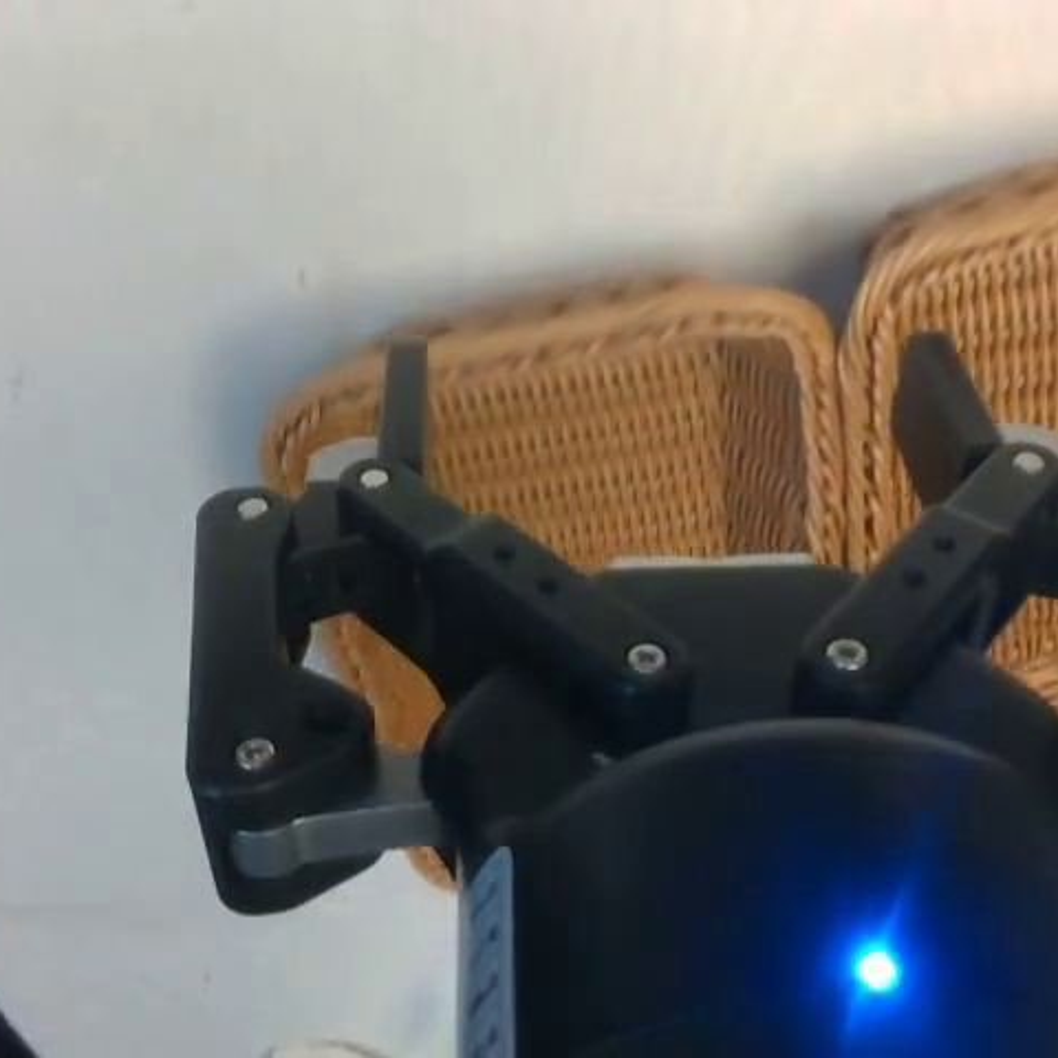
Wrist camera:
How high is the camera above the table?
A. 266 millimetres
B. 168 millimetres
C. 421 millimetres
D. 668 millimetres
C. 421 millimetres
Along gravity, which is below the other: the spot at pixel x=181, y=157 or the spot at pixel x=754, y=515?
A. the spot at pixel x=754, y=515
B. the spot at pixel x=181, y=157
B. the spot at pixel x=181, y=157
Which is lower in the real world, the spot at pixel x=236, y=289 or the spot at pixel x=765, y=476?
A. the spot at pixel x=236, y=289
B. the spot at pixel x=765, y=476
A. the spot at pixel x=236, y=289
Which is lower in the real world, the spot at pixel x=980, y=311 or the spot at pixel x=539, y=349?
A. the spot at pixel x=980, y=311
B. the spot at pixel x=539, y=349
A. the spot at pixel x=980, y=311
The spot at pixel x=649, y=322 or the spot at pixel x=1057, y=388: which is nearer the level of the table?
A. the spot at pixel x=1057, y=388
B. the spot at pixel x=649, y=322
A. the spot at pixel x=1057, y=388
